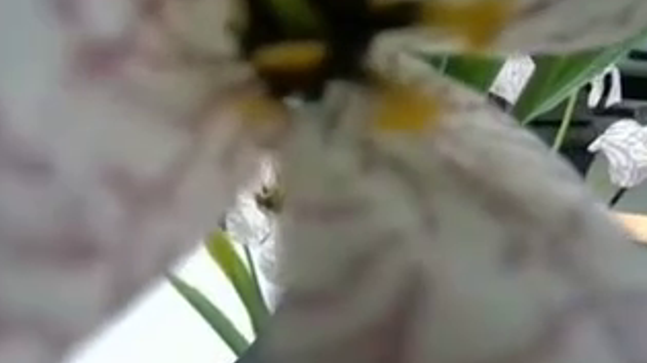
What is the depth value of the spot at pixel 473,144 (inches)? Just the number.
2.7

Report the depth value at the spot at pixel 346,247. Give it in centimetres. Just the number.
6.4

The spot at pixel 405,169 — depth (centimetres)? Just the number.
6.8

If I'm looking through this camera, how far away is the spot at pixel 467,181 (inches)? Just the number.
2.6

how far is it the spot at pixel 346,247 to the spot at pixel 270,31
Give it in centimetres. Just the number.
2.6

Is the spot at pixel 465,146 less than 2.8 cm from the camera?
no

